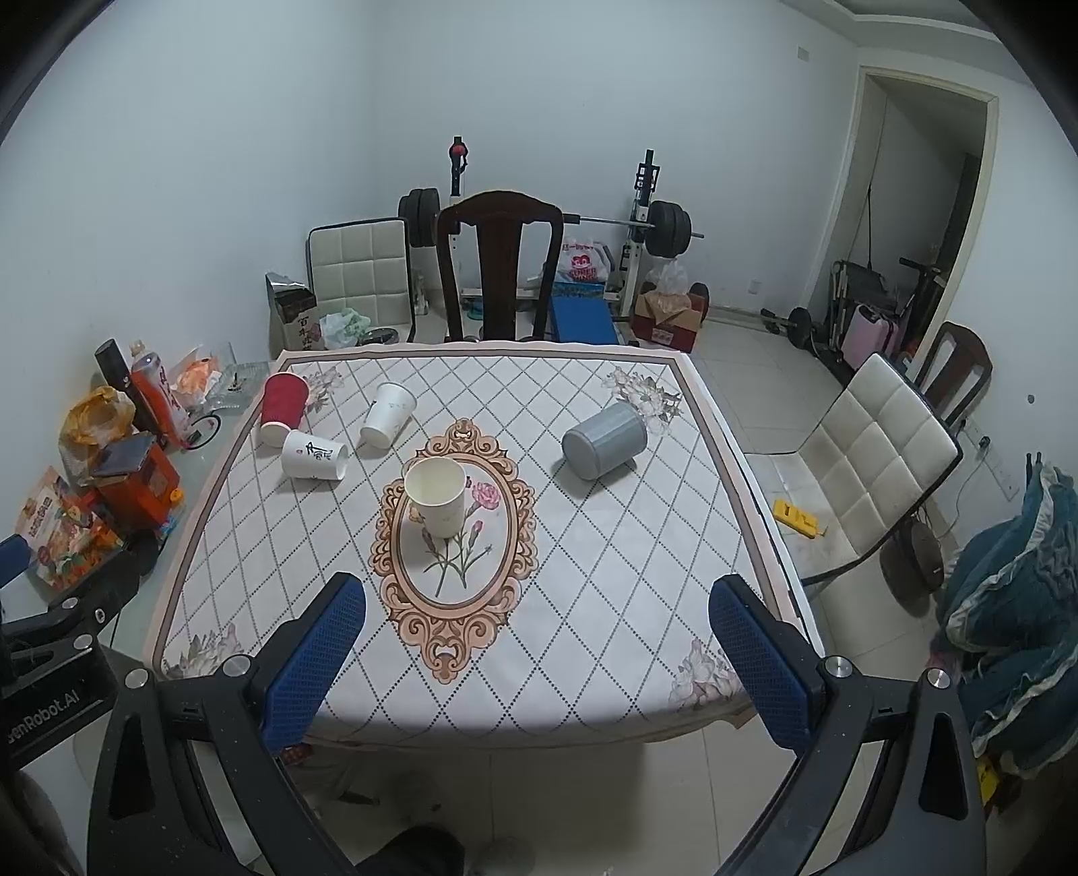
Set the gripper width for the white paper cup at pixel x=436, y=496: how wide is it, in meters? 0.064 meters
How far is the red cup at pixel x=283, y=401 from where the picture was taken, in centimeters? 58.8 centimeters
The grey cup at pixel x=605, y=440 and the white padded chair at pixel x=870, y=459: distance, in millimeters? 816 millimeters
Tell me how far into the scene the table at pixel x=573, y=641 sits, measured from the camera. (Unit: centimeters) 43.1 centimeters
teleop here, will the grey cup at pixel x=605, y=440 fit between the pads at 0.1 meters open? Yes
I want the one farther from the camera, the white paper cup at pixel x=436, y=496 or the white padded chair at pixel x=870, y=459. The white padded chair
